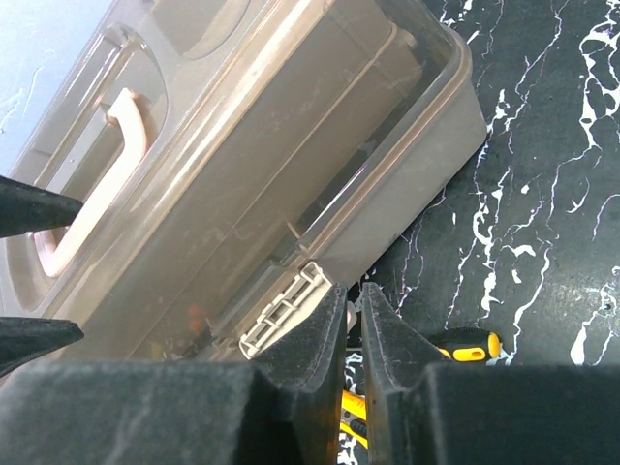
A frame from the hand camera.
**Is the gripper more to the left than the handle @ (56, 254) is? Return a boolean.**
False

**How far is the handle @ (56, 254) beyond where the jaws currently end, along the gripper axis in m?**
About 0.074 meters

